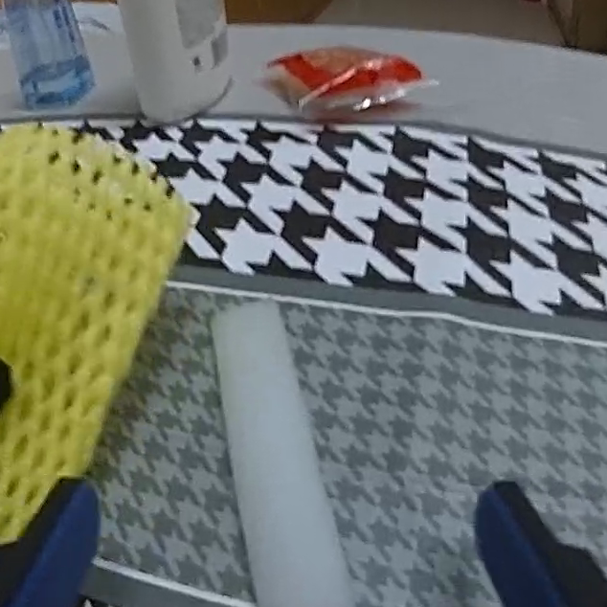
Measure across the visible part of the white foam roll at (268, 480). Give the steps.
Actual size ≈ 2.2 cm
Opposite edges: (236, 486), (319, 471)
Size in pixels = √((319 - 236)² + (486 - 471)²) = 84 px
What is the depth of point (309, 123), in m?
0.29
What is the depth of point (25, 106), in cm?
35.3
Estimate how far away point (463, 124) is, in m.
0.28
